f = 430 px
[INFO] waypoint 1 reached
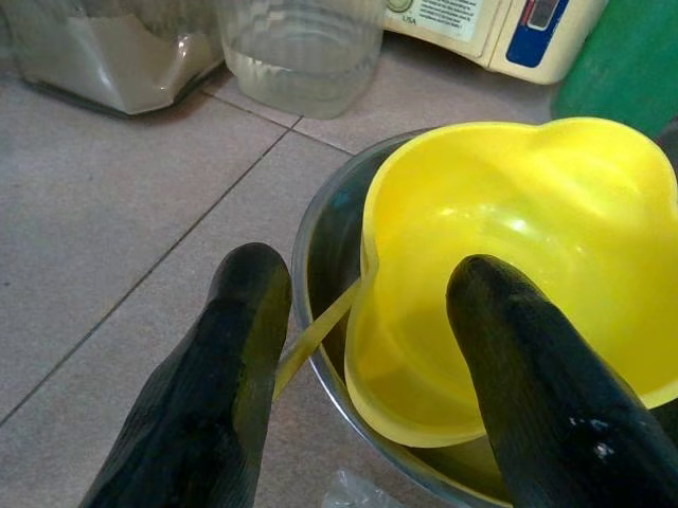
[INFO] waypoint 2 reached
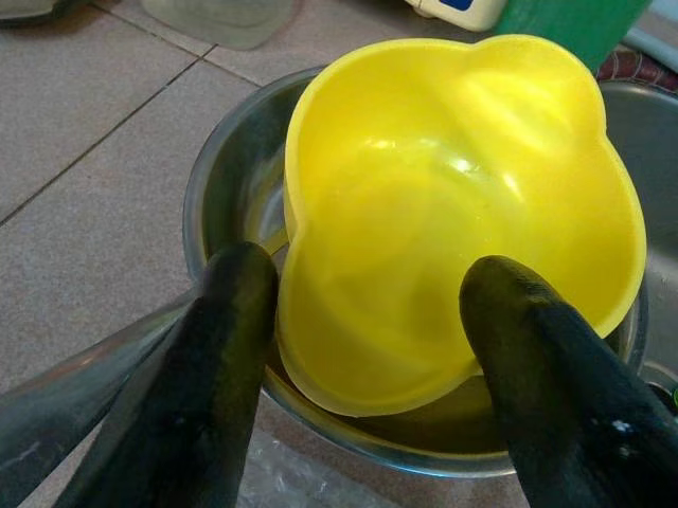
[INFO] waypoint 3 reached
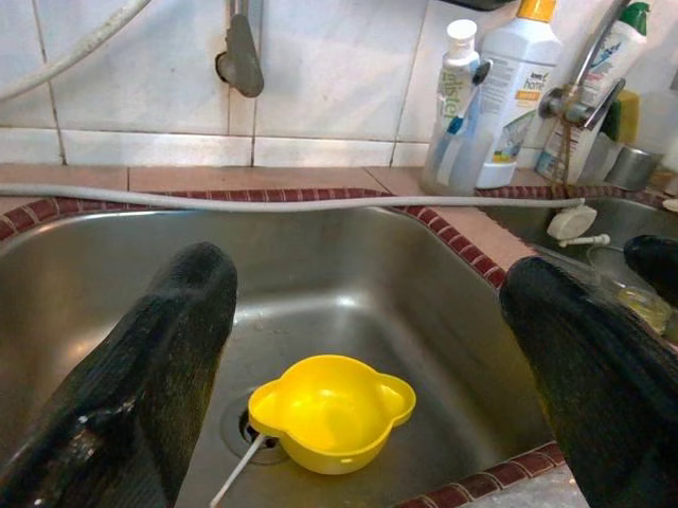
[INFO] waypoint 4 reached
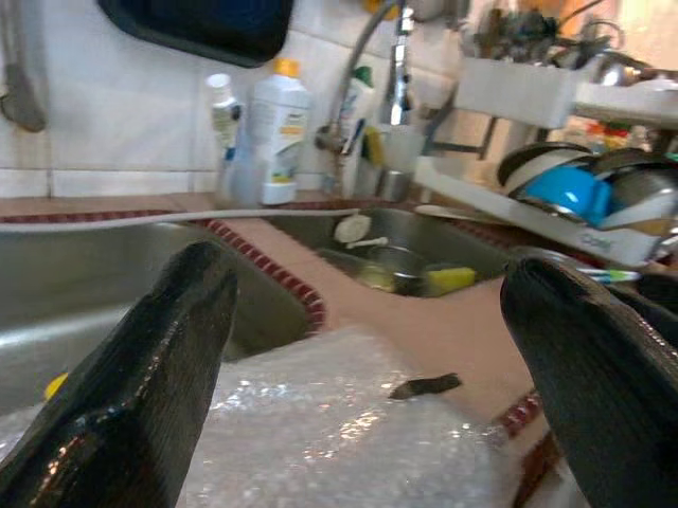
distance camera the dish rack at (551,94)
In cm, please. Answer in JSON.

{"value_cm": 73.1}

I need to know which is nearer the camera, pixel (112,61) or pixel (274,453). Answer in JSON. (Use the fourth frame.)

{"value": "pixel (274,453)"}

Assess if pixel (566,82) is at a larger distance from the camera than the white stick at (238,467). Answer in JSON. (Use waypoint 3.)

{"value": true}

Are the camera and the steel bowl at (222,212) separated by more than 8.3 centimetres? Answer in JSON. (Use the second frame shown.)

{"value": true}

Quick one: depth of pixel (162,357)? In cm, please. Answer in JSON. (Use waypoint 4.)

{"value_cm": 6.2}

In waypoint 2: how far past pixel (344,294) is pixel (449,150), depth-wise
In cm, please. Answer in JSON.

{"value_cm": 2.8}

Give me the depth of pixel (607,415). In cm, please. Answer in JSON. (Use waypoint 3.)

{"value_cm": 6.7}

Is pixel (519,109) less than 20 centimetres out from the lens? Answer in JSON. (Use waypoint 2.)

{"value": true}

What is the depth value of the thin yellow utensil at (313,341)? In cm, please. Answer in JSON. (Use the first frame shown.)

{"value_cm": 13.3}

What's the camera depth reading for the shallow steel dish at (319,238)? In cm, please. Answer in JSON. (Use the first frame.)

{"value_cm": 16.6}

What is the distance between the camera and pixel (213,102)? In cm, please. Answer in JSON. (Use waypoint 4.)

{"value_cm": 56.3}

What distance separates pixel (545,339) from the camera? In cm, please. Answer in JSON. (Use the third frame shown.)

{"value_cm": 8.4}

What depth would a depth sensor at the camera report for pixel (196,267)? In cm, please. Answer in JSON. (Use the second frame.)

{"value_cm": 12.7}

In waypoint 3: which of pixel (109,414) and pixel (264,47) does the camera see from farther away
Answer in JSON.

{"value": "pixel (264,47)"}

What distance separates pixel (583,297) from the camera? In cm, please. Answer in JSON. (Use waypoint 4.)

{"value_cm": 7.6}

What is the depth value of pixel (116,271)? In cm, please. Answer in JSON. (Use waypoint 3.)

{"value_cm": 40.7}

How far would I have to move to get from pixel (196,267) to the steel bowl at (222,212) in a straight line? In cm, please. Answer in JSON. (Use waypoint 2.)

{"value_cm": 2.6}

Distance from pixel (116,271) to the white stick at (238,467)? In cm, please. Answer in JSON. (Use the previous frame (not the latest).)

{"value_cm": 21.5}

